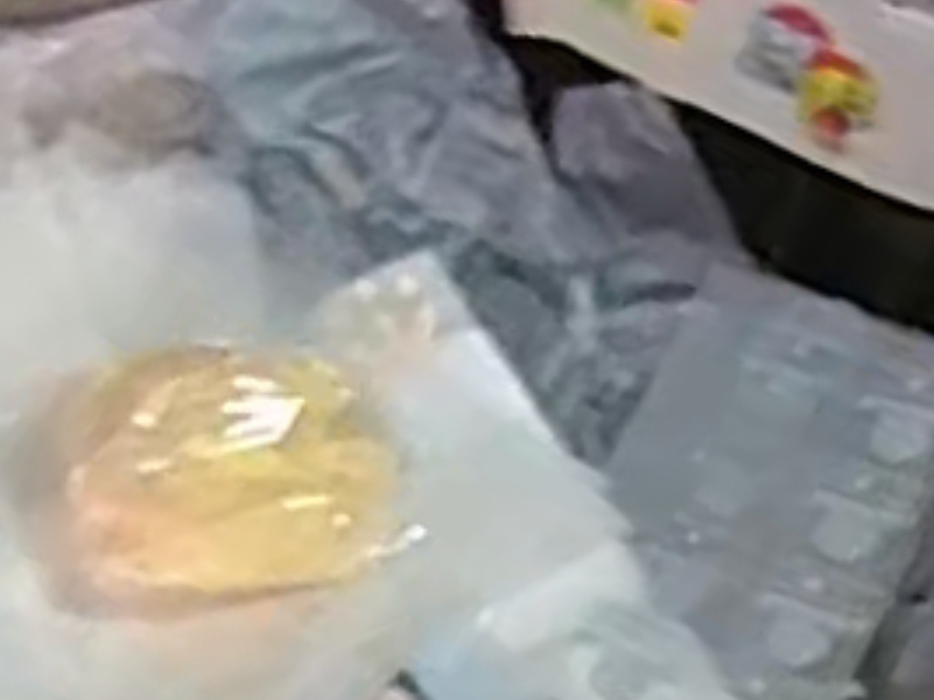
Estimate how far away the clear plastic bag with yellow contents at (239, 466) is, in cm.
95.6
